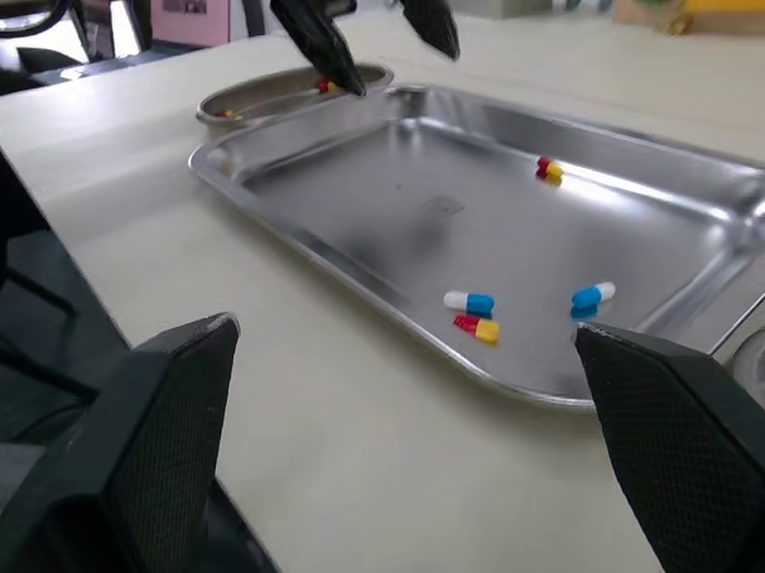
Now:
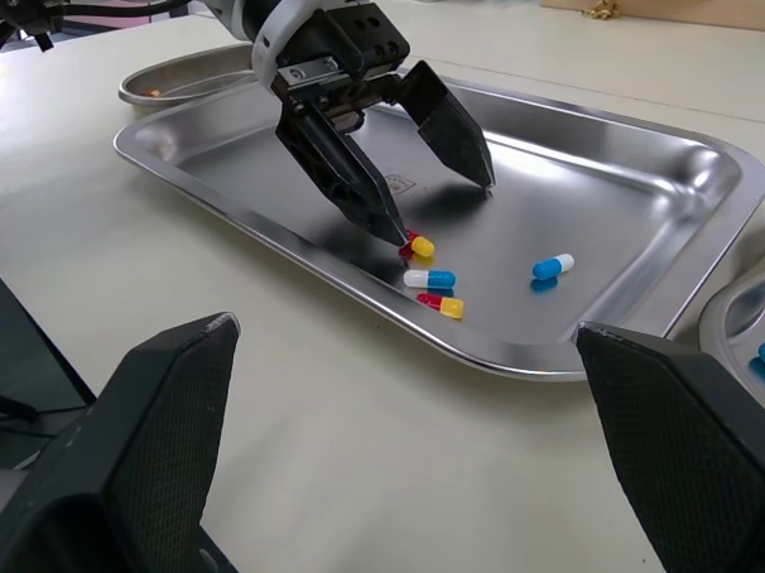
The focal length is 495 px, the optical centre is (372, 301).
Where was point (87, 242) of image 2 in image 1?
[159, 252]
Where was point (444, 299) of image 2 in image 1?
[481, 322]
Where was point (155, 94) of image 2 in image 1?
[229, 114]
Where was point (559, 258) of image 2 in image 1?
[600, 286]
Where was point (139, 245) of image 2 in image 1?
[204, 257]
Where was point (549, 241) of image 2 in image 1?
[593, 268]
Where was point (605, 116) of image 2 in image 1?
[663, 142]
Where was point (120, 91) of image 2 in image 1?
[198, 112]
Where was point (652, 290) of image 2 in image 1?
[688, 325]
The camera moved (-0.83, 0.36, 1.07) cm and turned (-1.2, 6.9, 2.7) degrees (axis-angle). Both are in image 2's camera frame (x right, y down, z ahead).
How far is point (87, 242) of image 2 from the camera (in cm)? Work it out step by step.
Same point in image 1: (159, 252)
Lens distortion: small
With the camera's turn undone = (159, 252) rotated by (1.2, -6.9, -2.7) degrees = (81, 250)
Parallax in y = 250 - 242 = 8 px, too small to triangulate
Depth ≈ 25.2 cm
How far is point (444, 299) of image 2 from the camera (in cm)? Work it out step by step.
Same point in image 1: (481, 322)
Lens distortion: small
With the camera's turn undone = (481, 322) rotated by (1.2, -6.9, -2.7) degrees = (420, 308)
Parallax in x = 420 - 444 = -24 px
Pixels from centre = 420 - 372 = 48 px
Depth = (focal length · move right - pixels from centre · move ahead) / parallax = (495 · (-0.83) - 48 · 1.07) / (-24) = (-410.85 - 51.36) / (-24) = -462.21 / (-24) = 19.3 cm
